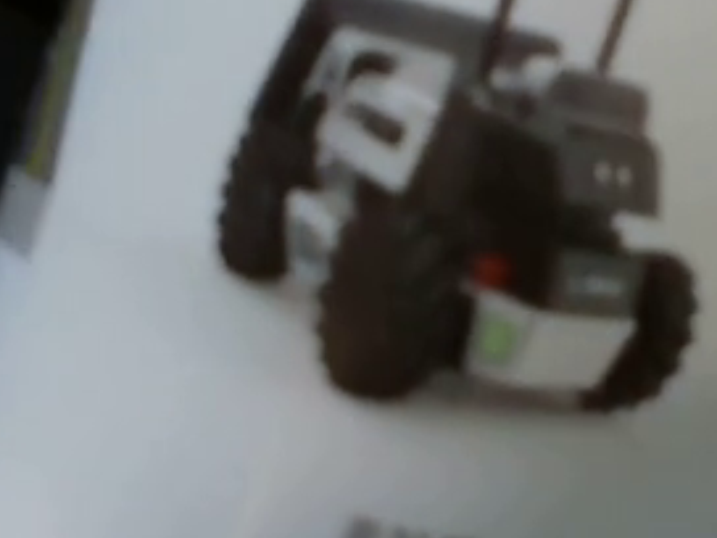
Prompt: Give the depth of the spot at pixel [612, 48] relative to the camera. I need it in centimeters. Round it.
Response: 10 cm

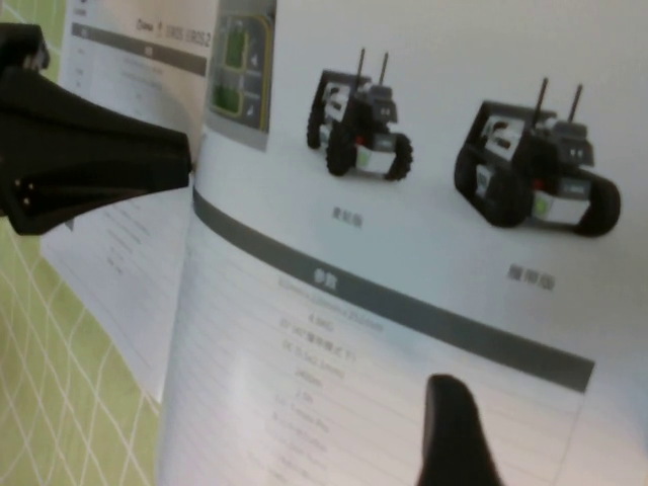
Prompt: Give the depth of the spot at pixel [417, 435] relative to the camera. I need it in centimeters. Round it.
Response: 14 cm

